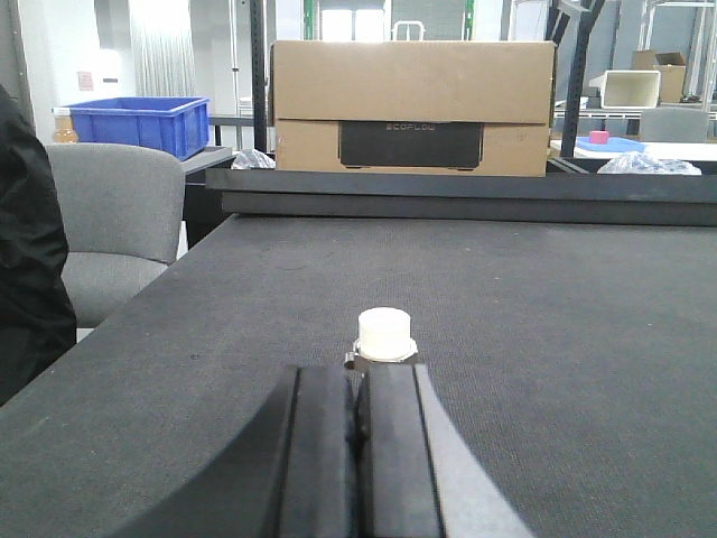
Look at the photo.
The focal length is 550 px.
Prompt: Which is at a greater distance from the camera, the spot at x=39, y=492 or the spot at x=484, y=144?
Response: The spot at x=484, y=144.

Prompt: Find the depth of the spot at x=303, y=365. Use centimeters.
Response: 46.0 cm.

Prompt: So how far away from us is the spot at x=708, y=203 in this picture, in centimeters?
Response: 89.7 cm.

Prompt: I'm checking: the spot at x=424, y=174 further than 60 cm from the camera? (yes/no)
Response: Yes.

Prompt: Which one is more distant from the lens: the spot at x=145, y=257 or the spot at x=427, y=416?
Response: The spot at x=145, y=257.

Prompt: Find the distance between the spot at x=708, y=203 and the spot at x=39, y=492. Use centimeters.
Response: 97.7 cm.

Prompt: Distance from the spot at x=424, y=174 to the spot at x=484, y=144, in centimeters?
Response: 10.8 cm.

